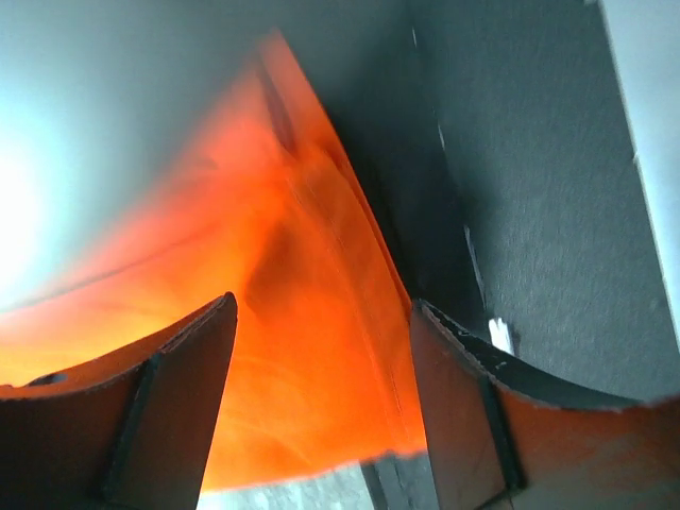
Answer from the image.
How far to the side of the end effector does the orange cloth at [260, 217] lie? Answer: Roughly 2.5 cm left for the orange cloth.
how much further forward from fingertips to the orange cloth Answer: Still 3.4 cm.
